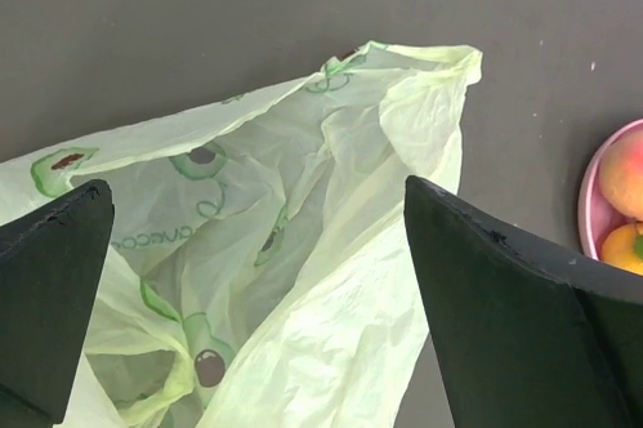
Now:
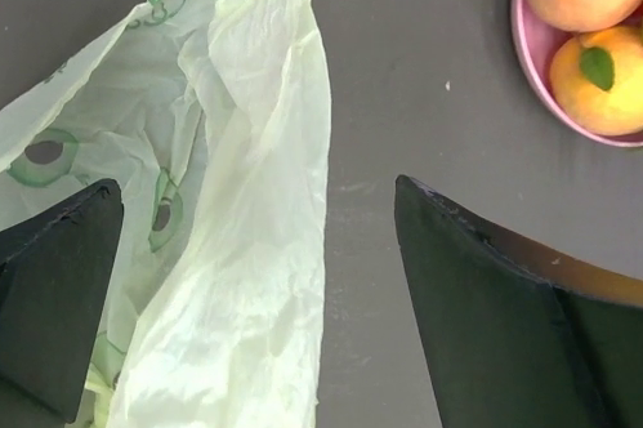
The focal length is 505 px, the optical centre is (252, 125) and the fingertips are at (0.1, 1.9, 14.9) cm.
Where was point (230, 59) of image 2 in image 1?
[397, 129]
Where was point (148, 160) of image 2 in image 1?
[278, 191]
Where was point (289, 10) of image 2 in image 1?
[452, 110]
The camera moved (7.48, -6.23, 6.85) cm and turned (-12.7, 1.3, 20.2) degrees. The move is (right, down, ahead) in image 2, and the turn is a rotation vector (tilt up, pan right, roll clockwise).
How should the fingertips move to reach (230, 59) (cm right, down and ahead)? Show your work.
Match in image 1: (397, 129)
Lens distortion: small
With the camera's turn undone = (397, 129) rotated by (12.7, -1.3, -20.2) degrees = (362, -32)
Parallax in x = 362 - 230 = 132 px
Pixels from centre = 362 - 252 = 110 px
Depth = (focal length × move right - pixels from centre × move ahead) / parallax = (505 × 7.48 - 110 × 6.85) / 132 = (3777.4 - 753.5) / 132 = 3023.9 / 132 = 22.9 cm
Right of the camera = (x - centre x) × depth / focal length = (230 - 252) × 22.9 / 505 = -1.0 cm
Down from the camera = (y - centre y) × depth / focal length = (59 - 125) × 22.9 / 505 = -3.0 cm
From the fingertips = (right, down, depth) - fingertips = (-1.0, -3.0, 22.9) - (0.1, 1.9, 14.9) = (-1.1, -4.9, 8.0) cm
Would the fingertips close on that exact spot? no
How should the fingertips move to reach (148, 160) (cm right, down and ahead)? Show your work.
Match in image 1: (278, 191)
Lens distortion: small
With the camera's turn undone = (278, 191) rotated by (12.7, -1.3, -20.2) degrees = (268, 70)
Parallax in x = 268 - 148 = 120 px
Pixels from centre = 268 - 252 = 16 px
Depth = (focal length × move right - pixels from centre × move ahead) / parallax = (505 × 7.48 - 16 × 6.85) / 120 = (3777.4 - 109.6) / 120 = 3667.8 / 120 = 30.6 cm
Right of the camera = (x - centre x) × depth / focal length = (148 - 252) × 30.6 / 505 = -6.3 cm
Down from the camera = (y - centre y) × depth / focal length = (160 - 125) × 30.6 / 505 = 2.1 cm
From the fingertips = (right, down, depth) - fingertips = (-6.3, 2.1, 30.6) - (0.1, 1.9, 14.9) = (-6.4, 0.2, 15.7) cm
Would the fingertips close on that exact spot? no
